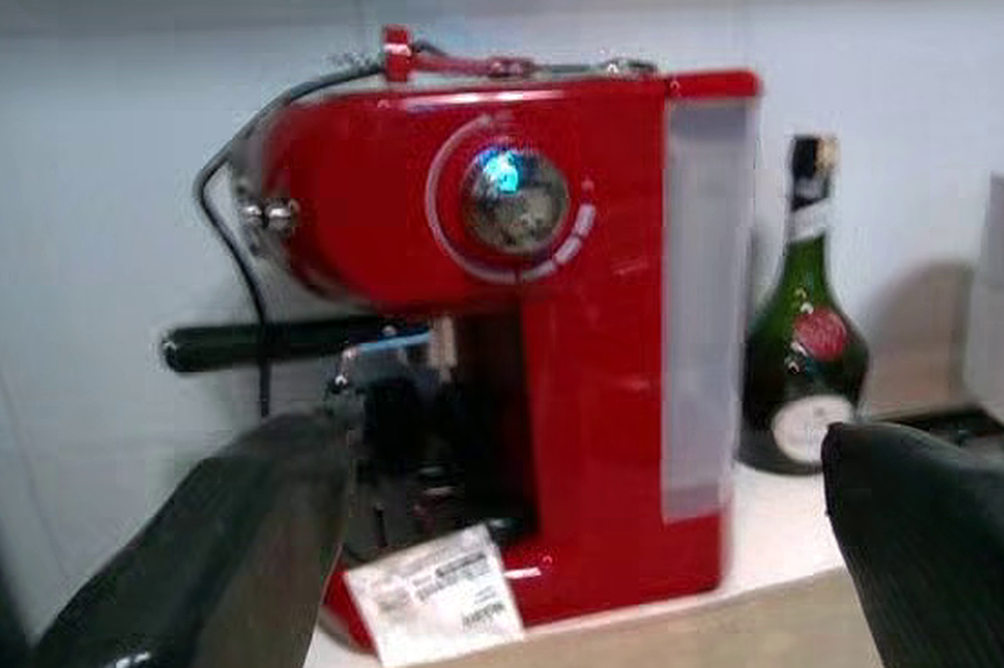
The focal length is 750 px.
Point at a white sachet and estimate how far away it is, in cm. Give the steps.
Position in the image: (431, 590)
Edge pixels: (365, 628), (507, 579)
Size in pixels = √((507 − 365)² + (628 − 579)²) = 150 px
Actual size ≈ 7.6 cm
Distance = focal length × actual size ÷ size in pixels = 750 × 7.6 ÷ 150 = 38.0 cm
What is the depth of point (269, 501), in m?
0.071
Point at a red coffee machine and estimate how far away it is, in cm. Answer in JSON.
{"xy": [543, 298], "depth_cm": 35.3}
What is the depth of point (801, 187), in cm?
50.5
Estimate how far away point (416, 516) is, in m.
0.445
